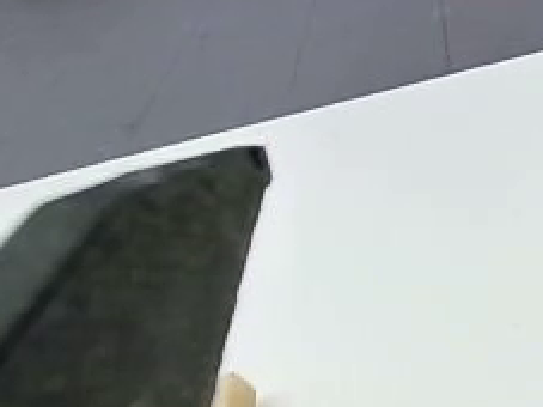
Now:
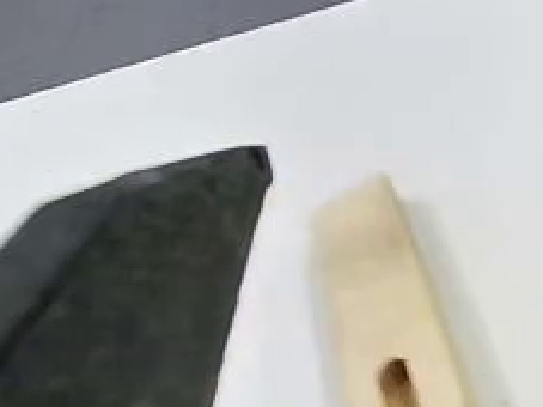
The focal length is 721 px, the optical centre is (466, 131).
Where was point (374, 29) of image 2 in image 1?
[325, 146]
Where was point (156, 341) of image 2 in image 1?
on the gripper
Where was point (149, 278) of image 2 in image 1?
on the gripper
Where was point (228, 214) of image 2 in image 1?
on the gripper
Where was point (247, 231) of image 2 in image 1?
on the gripper
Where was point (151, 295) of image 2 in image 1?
on the gripper
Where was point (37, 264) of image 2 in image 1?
on the gripper
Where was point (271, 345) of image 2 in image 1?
out of view
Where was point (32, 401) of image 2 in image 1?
on the gripper
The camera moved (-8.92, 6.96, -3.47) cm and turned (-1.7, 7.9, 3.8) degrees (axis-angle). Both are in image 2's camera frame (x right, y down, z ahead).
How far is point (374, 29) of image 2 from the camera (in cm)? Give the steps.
Match in image 1: (325, 146)
Lens distortion: small
Without the rotation = (325, 146) rotated by (1.7, -7.9, -3.8) degrees = (219, 138)
Disparity in x = 219 - 374 = -155 px
Pixels from centre = 219 - 466 = -247 px
Depth = (focal length * move right - pixels from centre * move ahead) / disparity = (721 * (-8.92) - (-247) * (-3.47)) / (-155) = (-6431.32 - 857.09) / (-155) = -7288.41 / (-155) = 47.0 cm
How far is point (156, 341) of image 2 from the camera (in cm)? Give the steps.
Match in image 1: it moves with the camera, so can't triangulate
Estimated depth: about 7.2 cm
